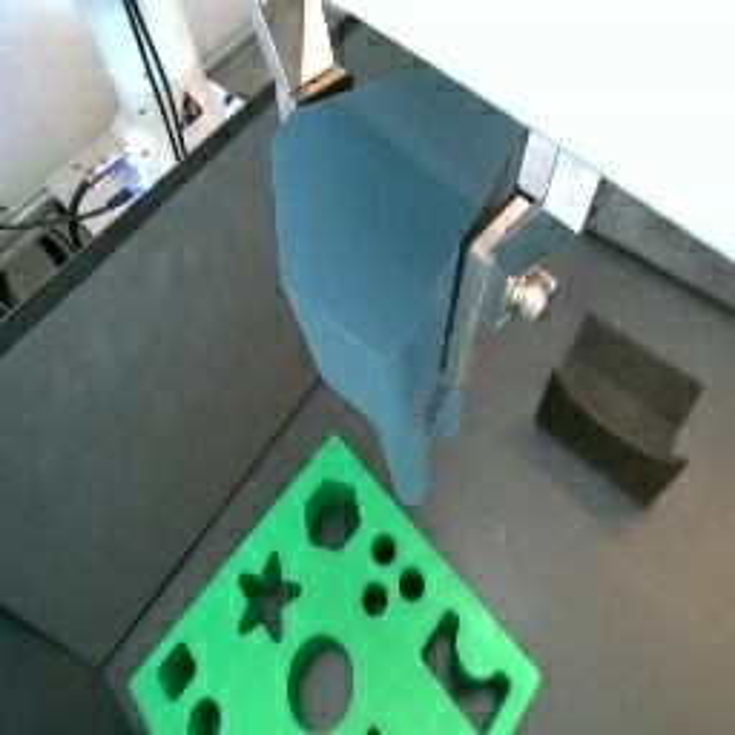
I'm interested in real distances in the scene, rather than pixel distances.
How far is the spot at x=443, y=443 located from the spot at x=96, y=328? 345mm
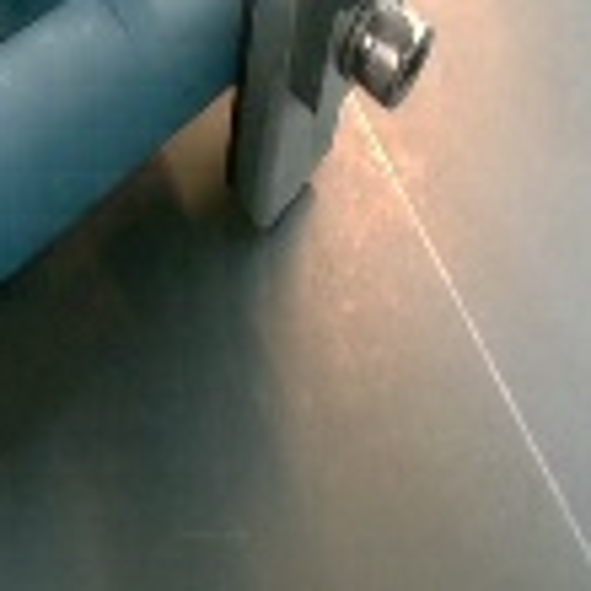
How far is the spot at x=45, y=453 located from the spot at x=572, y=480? 76mm
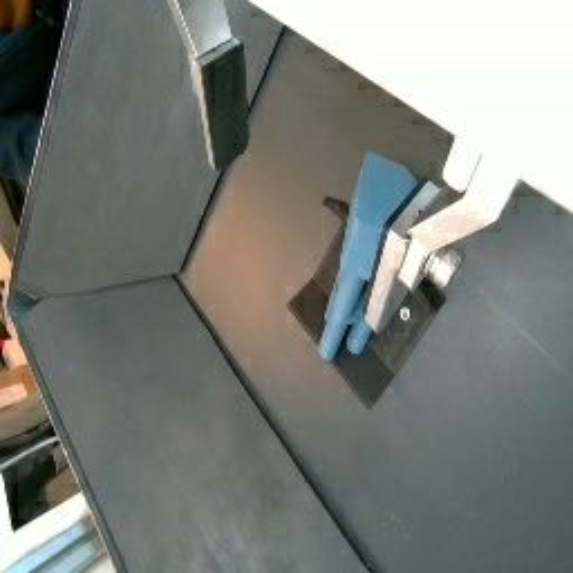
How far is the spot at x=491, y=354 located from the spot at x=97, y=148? 481mm
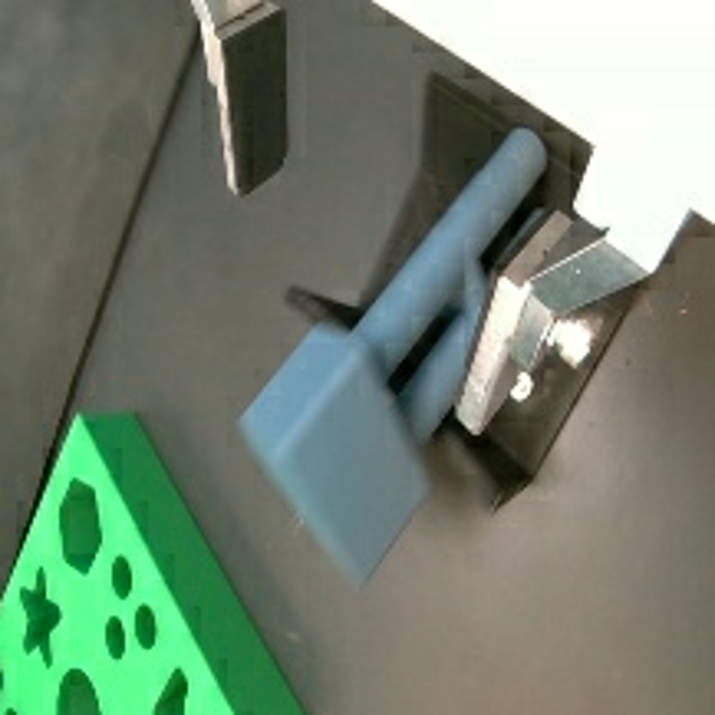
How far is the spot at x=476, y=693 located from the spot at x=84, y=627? 267mm
